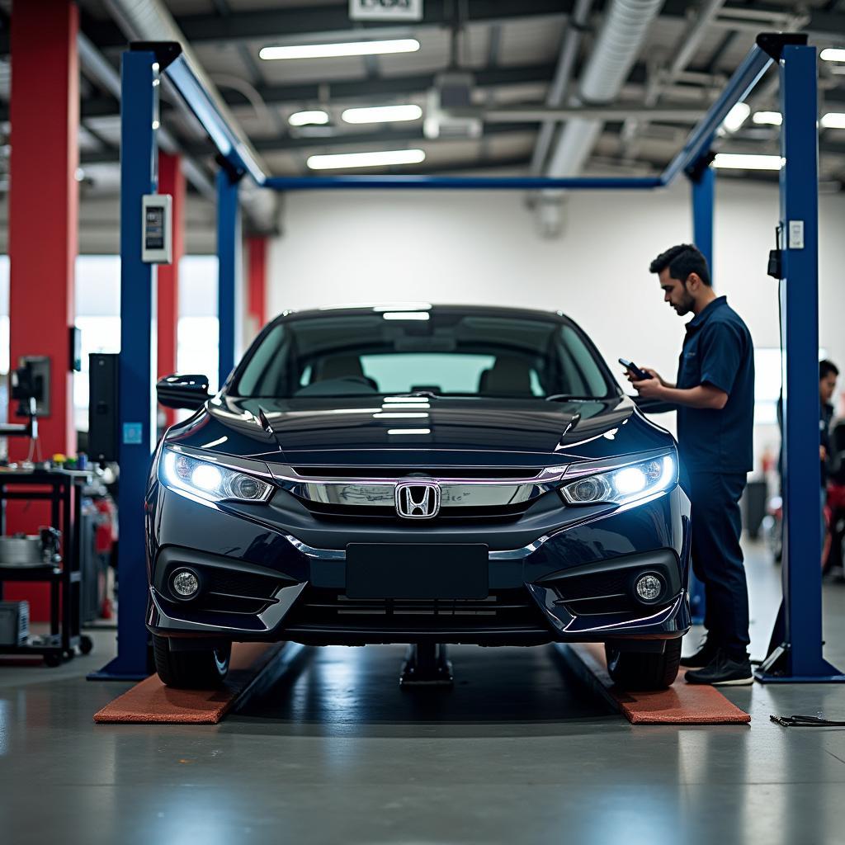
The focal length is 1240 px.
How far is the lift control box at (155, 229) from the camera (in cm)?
487.9
